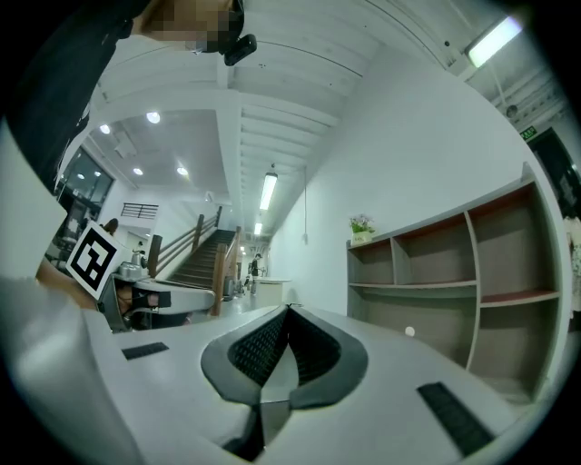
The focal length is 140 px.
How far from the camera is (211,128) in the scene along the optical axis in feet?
5.60

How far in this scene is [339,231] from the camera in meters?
1.14

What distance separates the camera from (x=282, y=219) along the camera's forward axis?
3.53 meters

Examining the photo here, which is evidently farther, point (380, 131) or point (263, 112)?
point (263, 112)

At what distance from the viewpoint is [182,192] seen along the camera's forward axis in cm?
317.2

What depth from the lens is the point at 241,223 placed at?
14.795ft

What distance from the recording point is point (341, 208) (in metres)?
1.14

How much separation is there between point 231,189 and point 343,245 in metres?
2.62

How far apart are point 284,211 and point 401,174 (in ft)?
9.63

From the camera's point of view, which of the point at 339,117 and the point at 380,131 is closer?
the point at 380,131

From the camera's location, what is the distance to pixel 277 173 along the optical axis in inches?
97.67

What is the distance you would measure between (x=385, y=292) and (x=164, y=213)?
13.847 feet

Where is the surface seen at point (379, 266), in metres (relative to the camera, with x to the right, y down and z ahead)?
(0.499, 0.179, 0.681)

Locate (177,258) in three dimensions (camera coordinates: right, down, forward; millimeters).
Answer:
(-2873, 600, 2866)

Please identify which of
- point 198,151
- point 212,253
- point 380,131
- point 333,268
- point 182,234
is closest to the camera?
point 380,131

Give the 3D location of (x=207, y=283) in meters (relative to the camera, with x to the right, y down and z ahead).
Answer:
(-1.916, 1.127, 2.765)

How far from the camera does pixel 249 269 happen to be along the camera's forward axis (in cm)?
454.5

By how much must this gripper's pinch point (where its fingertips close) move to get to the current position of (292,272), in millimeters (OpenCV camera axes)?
(36, 554, 2073)

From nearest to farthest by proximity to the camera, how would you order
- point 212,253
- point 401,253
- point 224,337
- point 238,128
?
point 224,337, point 401,253, point 238,128, point 212,253

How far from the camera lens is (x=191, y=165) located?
2.40 metres

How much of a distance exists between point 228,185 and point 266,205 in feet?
2.99

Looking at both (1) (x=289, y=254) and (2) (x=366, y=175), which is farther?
(1) (x=289, y=254)

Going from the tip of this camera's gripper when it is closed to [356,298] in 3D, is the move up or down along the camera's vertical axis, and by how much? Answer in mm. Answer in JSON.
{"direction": "down", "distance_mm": 325}

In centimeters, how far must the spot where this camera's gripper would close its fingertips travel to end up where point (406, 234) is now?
61.4

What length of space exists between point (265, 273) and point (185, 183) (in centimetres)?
360.3

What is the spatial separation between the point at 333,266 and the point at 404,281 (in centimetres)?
68.5

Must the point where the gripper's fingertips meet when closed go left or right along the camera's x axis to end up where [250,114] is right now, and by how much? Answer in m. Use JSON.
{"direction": "left", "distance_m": 0.523}
